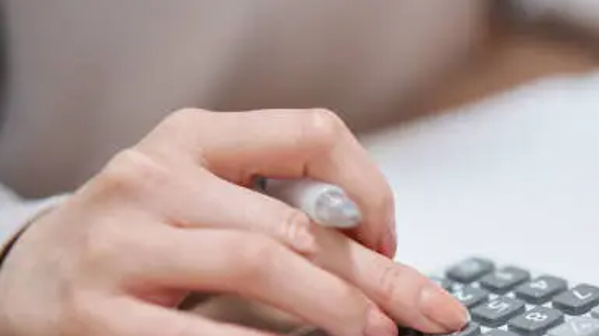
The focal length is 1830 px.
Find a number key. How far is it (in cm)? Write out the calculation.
Pixel: (535, 322)
Edges: (511, 329), (560, 315)
Apparent size = √((560 - 511)² + (329 - 315)²) = 51 px
Actual size ≈ 1.2 cm
Distance = focal length × actual size / apparent size = 1830 × 1.2 / 51 = 43.1 cm
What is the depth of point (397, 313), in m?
0.442
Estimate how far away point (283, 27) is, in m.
0.612
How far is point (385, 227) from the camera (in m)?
0.459
